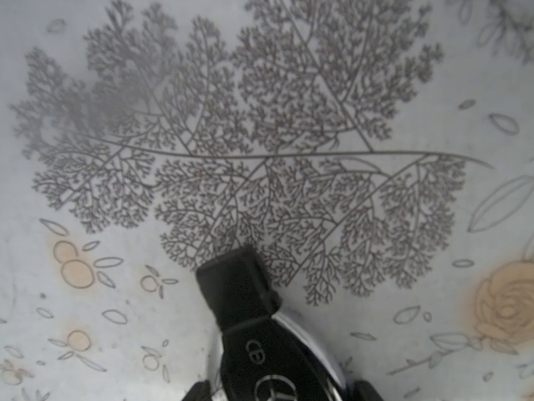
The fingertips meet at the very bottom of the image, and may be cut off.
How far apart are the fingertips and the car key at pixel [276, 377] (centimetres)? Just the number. 1.6
